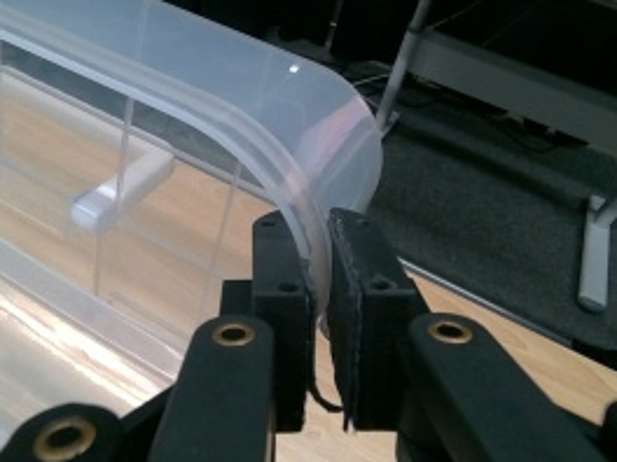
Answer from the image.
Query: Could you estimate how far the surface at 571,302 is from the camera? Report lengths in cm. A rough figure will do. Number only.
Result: 144
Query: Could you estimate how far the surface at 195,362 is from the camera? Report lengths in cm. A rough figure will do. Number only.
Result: 6
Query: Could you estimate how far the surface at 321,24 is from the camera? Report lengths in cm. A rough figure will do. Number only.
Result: 206
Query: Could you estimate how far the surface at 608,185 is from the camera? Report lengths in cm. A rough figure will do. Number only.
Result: 188
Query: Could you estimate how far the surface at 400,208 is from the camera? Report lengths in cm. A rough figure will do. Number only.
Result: 156
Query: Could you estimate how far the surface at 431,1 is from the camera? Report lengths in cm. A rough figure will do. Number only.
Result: 142
